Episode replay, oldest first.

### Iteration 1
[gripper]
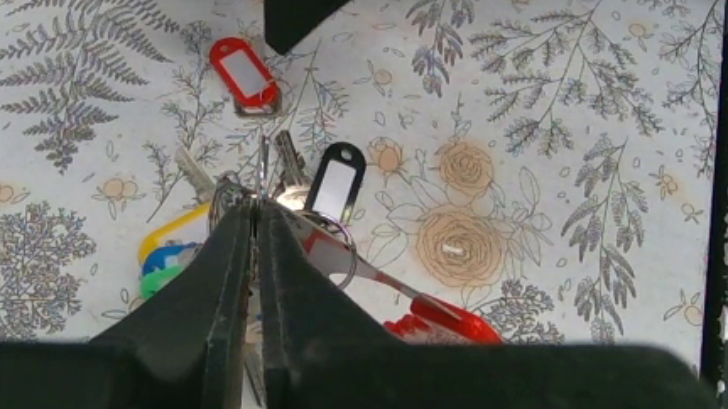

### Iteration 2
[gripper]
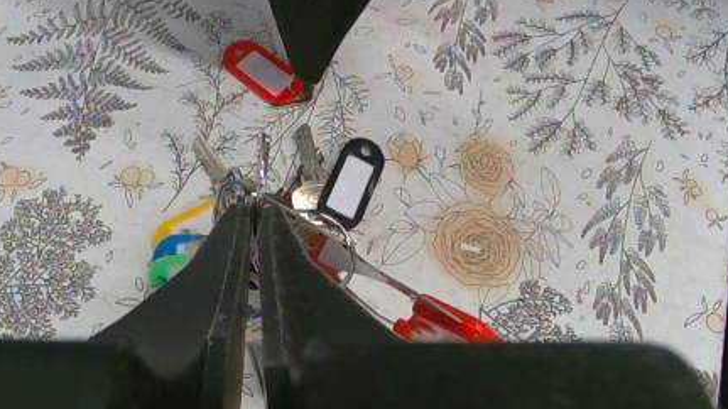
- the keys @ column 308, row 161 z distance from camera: 32 centimetres.
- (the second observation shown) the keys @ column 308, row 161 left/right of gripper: Right.
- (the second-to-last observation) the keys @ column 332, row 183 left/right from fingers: 3 centimetres right.
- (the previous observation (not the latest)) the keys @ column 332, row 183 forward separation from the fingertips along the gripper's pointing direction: 10 centimetres.
